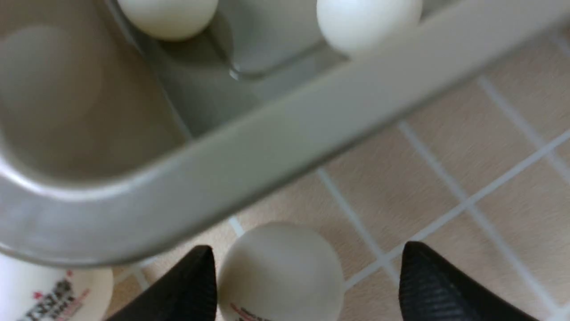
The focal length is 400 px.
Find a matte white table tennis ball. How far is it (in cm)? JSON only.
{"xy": [279, 280], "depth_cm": 11.3}
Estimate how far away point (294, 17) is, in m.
0.18
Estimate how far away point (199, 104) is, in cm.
16.8
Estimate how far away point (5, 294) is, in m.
0.11
